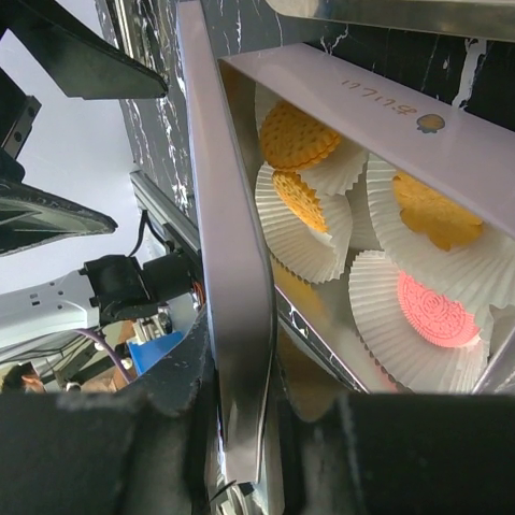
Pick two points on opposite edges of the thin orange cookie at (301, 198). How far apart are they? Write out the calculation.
Real size: about 4.1 cm
Endpoints: (274, 173), (325, 221)
Size in pixels = sqrt((325 - 274)^2 + (221 - 173)^2) = 70 px
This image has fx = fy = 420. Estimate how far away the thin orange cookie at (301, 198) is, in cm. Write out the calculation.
Distance = focal length * real size / size in pixels = 420 * 4.1 / 70 = 24.6 cm
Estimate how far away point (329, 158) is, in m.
0.21
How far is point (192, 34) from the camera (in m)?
0.16
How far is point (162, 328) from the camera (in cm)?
103.2
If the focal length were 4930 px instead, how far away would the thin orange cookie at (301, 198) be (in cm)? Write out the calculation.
Distance = focal length * real size / size in pixels = 4930 * 4.1 / 70 = 288.8 cm
